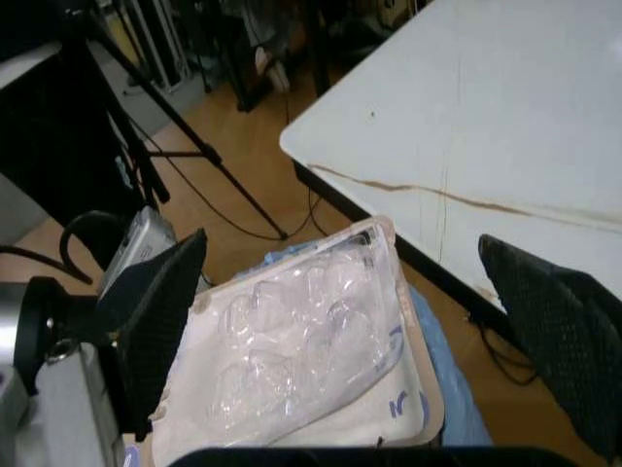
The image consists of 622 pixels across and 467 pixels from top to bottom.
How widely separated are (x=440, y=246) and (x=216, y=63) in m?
2.425

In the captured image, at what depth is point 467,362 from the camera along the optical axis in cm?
92.5

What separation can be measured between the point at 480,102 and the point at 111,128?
774 millimetres

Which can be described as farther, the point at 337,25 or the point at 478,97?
the point at 337,25

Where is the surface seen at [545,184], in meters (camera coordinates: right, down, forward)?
(0.205, -0.032, 0.269)

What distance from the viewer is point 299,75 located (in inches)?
87.72

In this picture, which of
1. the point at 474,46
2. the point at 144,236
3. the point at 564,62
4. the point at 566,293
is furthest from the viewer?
the point at 474,46

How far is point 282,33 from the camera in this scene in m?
1.943

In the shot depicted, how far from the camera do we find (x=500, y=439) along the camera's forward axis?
0.808m

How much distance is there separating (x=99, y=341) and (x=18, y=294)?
0.609 ft

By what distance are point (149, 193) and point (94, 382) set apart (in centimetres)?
91.3

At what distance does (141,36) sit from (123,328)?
2.950 meters

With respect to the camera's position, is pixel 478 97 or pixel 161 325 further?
pixel 478 97

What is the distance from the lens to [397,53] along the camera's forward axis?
1.516 feet

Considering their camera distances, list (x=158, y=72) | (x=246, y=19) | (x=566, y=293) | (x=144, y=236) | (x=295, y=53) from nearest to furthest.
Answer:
(x=566, y=293), (x=144, y=236), (x=246, y=19), (x=295, y=53), (x=158, y=72)

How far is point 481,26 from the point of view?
43.9cm

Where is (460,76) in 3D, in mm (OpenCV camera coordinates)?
(189, -147, 389)

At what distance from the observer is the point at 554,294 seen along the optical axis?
83mm

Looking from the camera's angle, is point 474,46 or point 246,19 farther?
point 246,19

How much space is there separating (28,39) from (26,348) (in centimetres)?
57.1

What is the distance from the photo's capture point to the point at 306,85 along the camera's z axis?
2116 millimetres

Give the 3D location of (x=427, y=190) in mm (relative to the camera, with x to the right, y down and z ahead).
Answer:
(115, -32, 302)

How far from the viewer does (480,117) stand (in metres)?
0.338
